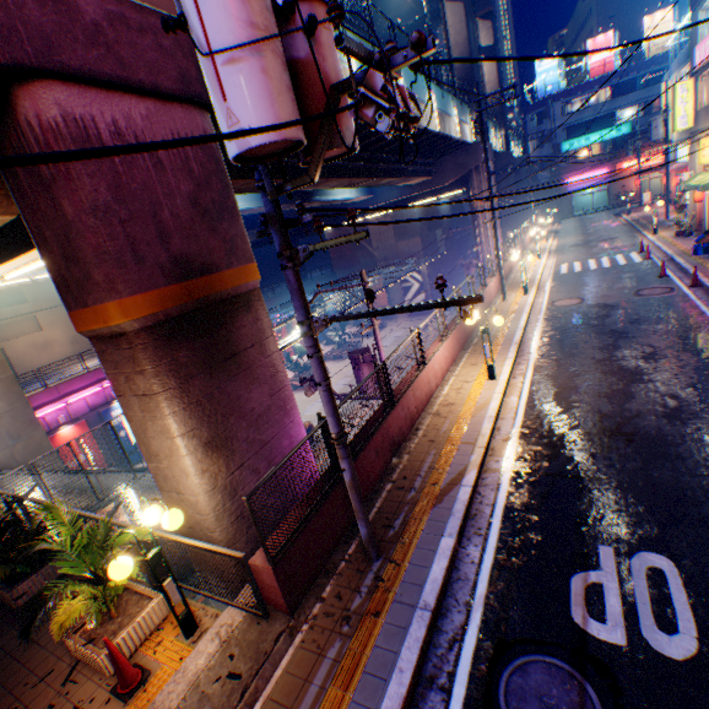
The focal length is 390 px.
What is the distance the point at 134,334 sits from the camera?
19.3ft

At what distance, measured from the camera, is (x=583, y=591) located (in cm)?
544

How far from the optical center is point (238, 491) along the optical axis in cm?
723

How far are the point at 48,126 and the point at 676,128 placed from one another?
101 ft

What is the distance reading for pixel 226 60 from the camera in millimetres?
3500

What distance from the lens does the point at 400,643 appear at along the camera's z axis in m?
5.13

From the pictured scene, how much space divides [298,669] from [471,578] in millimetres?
2799

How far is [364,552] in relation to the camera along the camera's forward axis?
22.1 feet

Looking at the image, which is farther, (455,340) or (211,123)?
(455,340)

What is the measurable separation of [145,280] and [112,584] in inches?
179

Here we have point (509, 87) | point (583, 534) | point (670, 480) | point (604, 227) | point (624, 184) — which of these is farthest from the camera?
point (624, 184)

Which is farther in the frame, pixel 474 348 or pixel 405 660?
pixel 474 348

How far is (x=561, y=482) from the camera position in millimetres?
7536

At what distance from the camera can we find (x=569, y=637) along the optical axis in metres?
4.93

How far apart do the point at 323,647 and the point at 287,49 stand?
7.49 metres

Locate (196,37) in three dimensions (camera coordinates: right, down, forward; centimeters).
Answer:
(-142, -285, 357)

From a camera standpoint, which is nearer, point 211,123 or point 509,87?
point 211,123

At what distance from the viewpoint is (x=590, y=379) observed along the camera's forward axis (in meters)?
11.1

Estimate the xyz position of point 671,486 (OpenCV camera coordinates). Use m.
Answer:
(5.47, 2.28, 6.83)

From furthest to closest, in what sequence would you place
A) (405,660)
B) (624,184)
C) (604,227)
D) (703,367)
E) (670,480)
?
(624,184)
(604,227)
(703,367)
(670,480)
(405,660)

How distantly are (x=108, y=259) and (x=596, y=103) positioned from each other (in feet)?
215

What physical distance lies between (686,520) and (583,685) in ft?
10.7

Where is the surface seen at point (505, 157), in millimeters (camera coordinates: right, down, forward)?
(15822, -20589, 41804)
